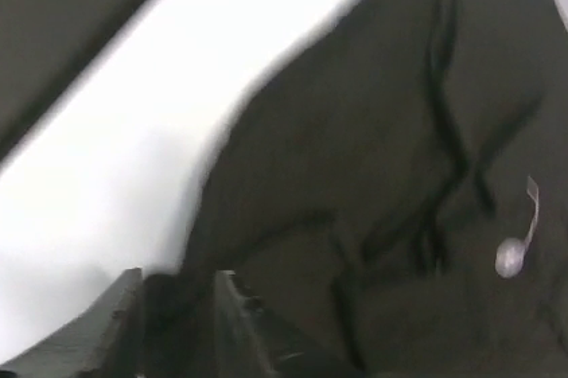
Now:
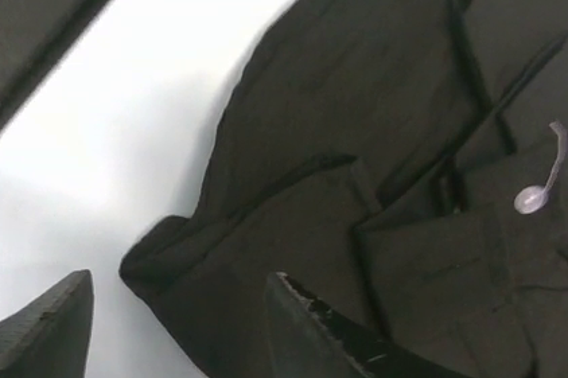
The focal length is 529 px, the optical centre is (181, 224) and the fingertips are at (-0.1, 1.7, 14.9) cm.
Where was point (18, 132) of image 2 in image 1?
[6, 183]
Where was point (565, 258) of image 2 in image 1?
[546, 316]
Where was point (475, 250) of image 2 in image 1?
[458, 306]
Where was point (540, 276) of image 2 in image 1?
[521, 332]
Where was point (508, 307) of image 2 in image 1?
[491, 362]
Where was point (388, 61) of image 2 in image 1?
[369, 122]
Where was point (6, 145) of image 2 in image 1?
out of view
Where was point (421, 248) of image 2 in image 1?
[404, 302]
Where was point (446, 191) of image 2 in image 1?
[427, 247]
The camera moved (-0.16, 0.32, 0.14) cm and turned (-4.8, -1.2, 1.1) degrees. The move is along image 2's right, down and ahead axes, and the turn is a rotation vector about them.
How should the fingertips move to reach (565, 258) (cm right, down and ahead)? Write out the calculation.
Match in image 1: (546, 316)
Lens distortion: small
With the camera's turn undone = (546, 316) rotated by (4.8, 1.2, -1.1) degrees = (560, 265)
Shift in y = 265 - 258 = 7 px, too small to triangulate
Depth by eye ≈ 25.5 cm
Right of the camera ≈ 18.9 cm
Down from the camera ≈ 1.7 cm
Offset = (right, down, depth) - fingertips = (18.9, 1.7, 25.5) - (-0.1, 1.7, 14.9) = (19.0, 0.0, 10.6) cm
Would closing now pinch that exact spot? no
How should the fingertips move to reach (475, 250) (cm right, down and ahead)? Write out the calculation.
Match in image 1: (458, 306)
Lens distortion: small
With the camera's turn undone = (458, 306) rotated by (4.8, 1.2, -1.1) degrees = (471, 256)
Shift in y = 256 - 250 = 6 px, too small to triangulate
Depth by eye ≈ 21.8 cm
Right of the camera ≈ 12.3 cm
Down from the camera ≈ 1.1 cm
Offset = (right, down, depth) - fingertips = (12.3, 1.1, 21.8) - (-0.1, 1.7, 14.9) = (12.4, -0.6, 6.9) cm
Would closing now pinch that exact spot? no
